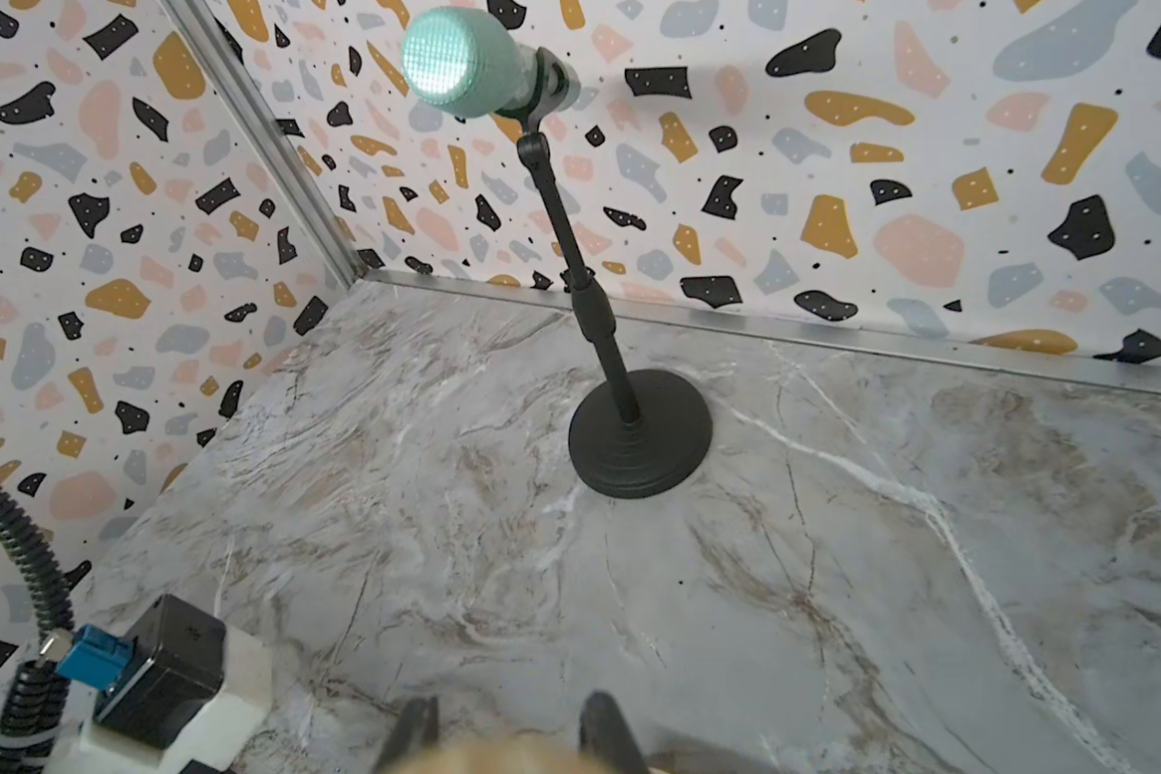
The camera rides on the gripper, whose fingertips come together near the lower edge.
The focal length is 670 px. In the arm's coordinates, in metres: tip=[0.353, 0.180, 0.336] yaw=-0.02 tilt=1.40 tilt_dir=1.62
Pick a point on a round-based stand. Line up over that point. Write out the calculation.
Round-based stand: at (634, 459)
Going straight down, the gripper lands: below the image
Offset right in the image ≈ -0.015 m
Offset up in the image ≈ 0.314 m
Image right, in the arm's axes = (cos(yaw), sin(yaw)) = (cos(-0.02), sin(-0.02)) = (1.000, -0.020)
Image up, in the arm's axes = (-sin(yaw), cos(yaw)) = (0.020, 1.000)
Move = offset right × image right + offset up × image up = -0.015 × (1.000, -0.020) + 0.314 × (0.020, 1.000) = (-0.009, 0.314) m
Goal = tip + move = (0.353, 0.180) + (-0.009, 0.314) = (0.344, 0.494) m
Distance to move = √((-0.009)² + 0.314²) = 0.314 m
Already lined up (within 0.02 m)? 0.314 ≥ 0.02, so no
